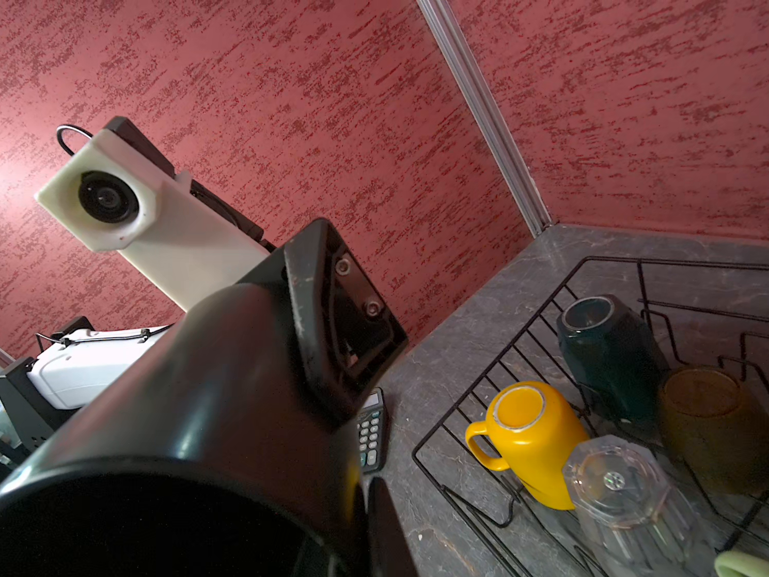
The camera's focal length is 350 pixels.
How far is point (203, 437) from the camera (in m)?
0.06
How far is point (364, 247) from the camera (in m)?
0.75
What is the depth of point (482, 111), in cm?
71.5
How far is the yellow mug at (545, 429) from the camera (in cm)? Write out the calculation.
Real span: about 8.3 cm
Opposite edges: (516, 475), (565, 399)
Span in pixels = sqrt((565 - 516)^2 + (475 - 399)^2) = 90 px
Distance from the camera = focal length * real span / span in pixels = 350 * 8.3 / 90 = 32.3 cm
